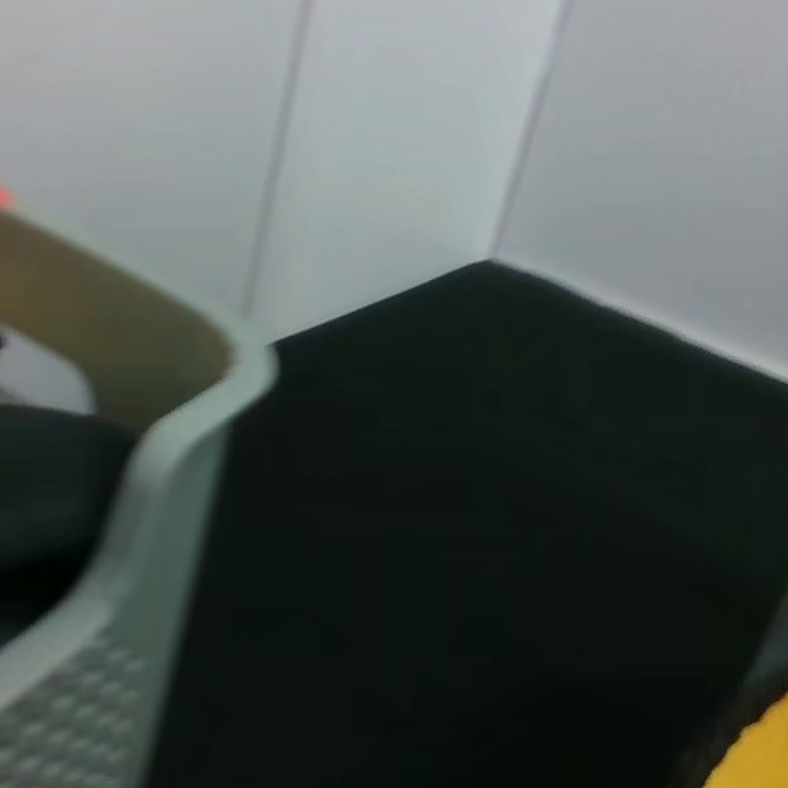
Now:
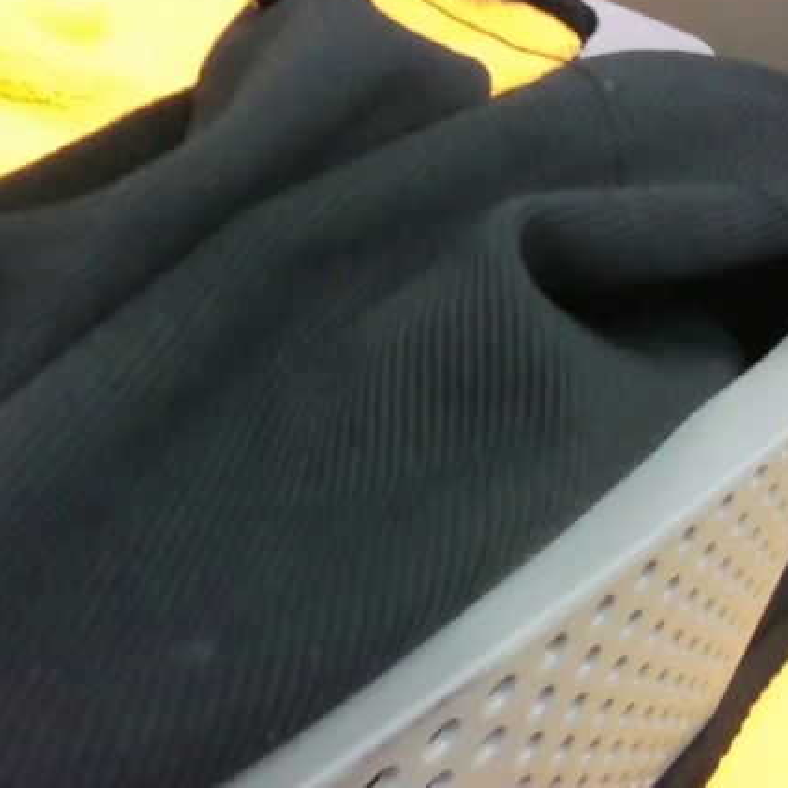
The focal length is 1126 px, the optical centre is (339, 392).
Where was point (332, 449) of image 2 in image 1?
out of view
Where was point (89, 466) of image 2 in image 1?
out of view
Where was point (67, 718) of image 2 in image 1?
out of view
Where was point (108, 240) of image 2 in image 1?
out of view
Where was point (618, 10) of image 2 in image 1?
[11, 331]
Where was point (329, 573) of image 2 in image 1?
out of view
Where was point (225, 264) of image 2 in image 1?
out of view
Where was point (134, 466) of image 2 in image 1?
out of view
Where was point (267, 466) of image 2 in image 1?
out of view
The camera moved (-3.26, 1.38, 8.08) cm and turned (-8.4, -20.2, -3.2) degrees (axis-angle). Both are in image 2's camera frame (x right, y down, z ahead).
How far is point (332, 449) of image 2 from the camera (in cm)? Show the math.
Match in image 1: out of view, so can't triangulate
Depth ≈ 10.2 cm
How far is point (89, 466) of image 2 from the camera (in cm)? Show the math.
Match in image 1: out of view, so can't triangulate
Depth ≈ 9.3 cm
